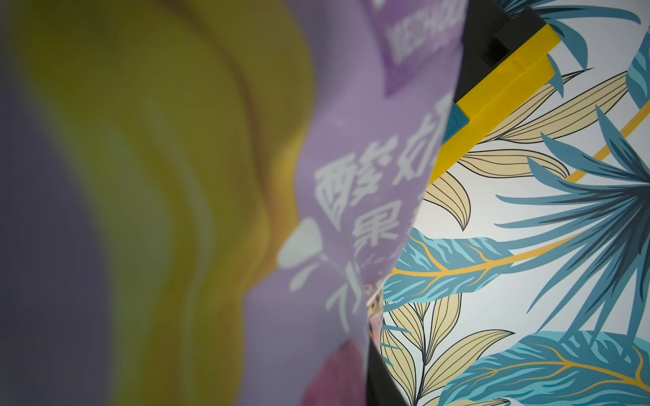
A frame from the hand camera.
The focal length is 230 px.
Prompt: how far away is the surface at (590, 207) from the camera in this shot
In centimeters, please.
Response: 43.5 cm, roughly.

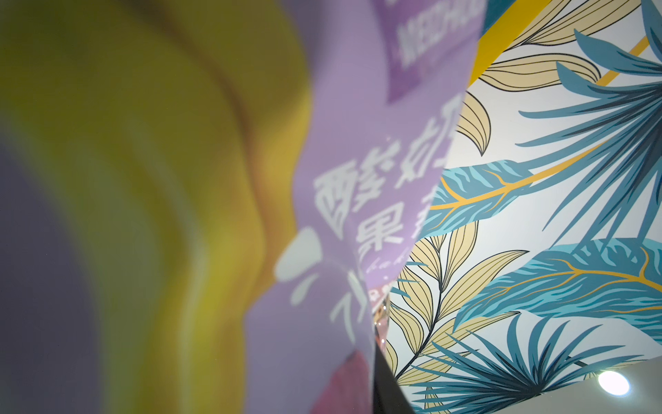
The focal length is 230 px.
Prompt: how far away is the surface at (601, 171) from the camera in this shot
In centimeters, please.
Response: 44.9 cm, roughly.

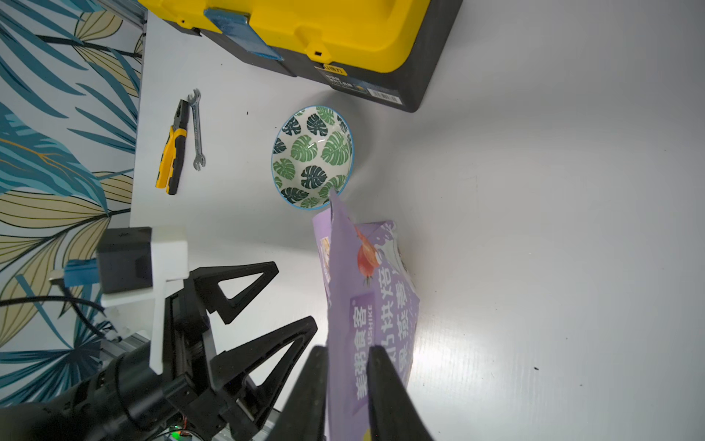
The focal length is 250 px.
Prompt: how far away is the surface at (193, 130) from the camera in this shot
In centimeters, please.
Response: 49.1 cm, roughly.

